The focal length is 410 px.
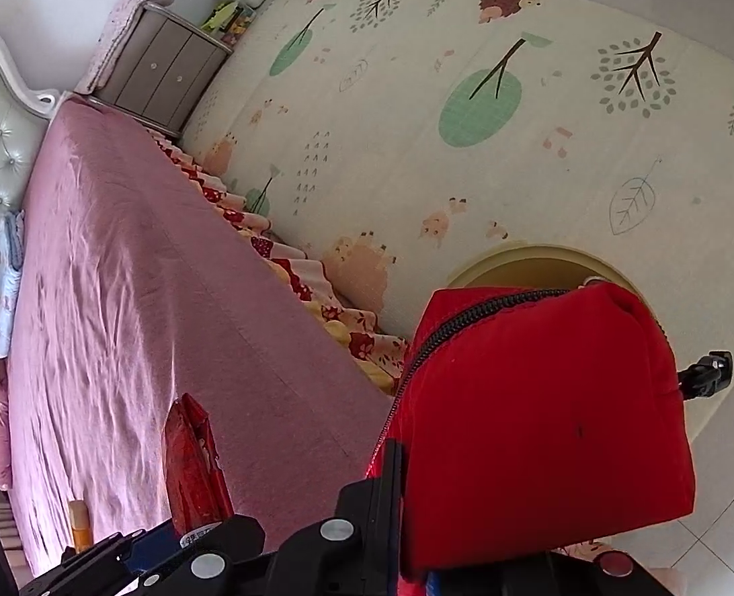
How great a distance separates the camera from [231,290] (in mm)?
481

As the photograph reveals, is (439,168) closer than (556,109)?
No

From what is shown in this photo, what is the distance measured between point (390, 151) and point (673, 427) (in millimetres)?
884

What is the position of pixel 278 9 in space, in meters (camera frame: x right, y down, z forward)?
(-0.378, -1.167, 1.334)

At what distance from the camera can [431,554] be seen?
7.1 cm

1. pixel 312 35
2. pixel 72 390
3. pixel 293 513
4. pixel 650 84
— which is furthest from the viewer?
pixel 312 35

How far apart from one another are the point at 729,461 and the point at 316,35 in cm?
150.6

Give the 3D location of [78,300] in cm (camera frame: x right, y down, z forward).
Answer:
(-42.2, -1.1, 49.5)

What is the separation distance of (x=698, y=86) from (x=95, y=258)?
104.3 cm

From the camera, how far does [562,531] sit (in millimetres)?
64

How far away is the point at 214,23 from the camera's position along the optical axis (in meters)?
1.416

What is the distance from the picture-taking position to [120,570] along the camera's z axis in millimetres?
138

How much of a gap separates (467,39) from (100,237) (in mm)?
856

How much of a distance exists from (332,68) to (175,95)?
78.5 cm

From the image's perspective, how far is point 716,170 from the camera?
0.493 metres

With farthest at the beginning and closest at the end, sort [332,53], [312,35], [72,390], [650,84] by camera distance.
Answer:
[312,35] → [332,53] → [650,84] → [72,390]

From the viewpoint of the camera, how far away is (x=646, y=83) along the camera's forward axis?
576 mm

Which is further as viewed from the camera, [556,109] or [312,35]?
[312,35]

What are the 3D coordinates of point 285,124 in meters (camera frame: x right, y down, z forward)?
(-0.241, -0.503, 1.105)

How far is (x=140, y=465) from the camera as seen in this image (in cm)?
32.9

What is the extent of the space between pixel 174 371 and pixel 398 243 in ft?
1.890

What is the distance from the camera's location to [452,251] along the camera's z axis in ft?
2.486

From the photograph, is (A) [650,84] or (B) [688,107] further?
(A) [650,84]
